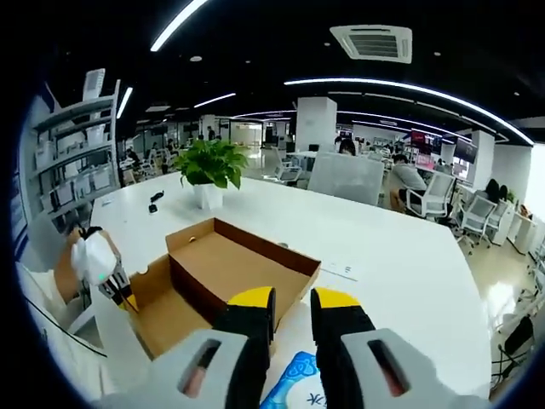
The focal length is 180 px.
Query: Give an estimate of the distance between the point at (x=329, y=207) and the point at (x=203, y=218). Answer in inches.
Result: 23.2
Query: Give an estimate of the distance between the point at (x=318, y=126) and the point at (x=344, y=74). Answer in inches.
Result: 78.9
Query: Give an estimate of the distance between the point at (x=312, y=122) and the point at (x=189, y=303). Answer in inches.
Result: 205.3
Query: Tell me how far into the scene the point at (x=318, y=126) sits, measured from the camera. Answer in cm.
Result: 468.9
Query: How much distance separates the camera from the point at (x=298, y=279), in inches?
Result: 12.6
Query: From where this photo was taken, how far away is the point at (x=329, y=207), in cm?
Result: 87.1
